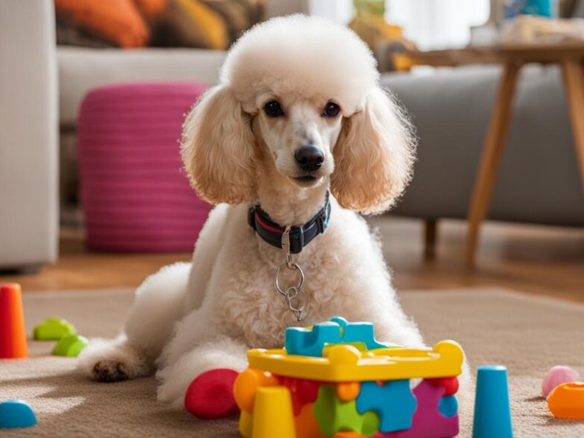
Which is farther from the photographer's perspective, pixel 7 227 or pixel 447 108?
pixel 447 108

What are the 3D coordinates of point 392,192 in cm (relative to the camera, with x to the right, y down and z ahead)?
(19, -5, 197)

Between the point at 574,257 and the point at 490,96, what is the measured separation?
753mm

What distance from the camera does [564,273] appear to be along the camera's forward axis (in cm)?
371

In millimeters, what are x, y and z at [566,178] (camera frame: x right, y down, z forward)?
(1041, -153, 3924)

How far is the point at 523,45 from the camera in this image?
11.5 ft

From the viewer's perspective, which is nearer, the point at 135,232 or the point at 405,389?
the point at 405,389

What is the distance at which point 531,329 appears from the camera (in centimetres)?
250

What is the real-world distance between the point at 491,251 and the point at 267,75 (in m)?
3.05

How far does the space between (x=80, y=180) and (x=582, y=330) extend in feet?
9.59

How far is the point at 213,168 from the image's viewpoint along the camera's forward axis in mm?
1872

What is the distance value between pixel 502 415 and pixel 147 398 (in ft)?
2.10

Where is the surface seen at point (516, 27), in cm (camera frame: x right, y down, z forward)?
(78, -66, 358)

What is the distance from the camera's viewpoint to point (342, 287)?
1806 mm

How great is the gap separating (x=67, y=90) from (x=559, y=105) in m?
2.42

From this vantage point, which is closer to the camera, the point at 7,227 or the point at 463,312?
the point at 463,312

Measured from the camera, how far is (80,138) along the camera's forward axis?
15.2 ft

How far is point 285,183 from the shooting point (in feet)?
6.04

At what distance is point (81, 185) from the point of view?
4.69 metres

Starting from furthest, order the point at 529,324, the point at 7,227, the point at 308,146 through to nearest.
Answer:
the point at 7,227
the point at 529,324
the point at 308,146

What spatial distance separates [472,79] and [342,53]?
2.51 m

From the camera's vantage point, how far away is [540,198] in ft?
13.1

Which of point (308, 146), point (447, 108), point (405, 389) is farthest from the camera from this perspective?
point (447, 108)
